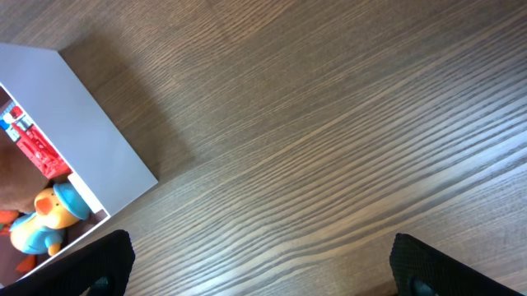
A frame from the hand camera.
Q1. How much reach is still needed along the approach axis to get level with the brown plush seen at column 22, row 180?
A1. 177 millimetres

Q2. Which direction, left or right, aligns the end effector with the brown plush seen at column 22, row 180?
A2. Left

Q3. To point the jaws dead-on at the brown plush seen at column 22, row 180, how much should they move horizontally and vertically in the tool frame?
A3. Left 265 millimetres, then down 84 millimetres

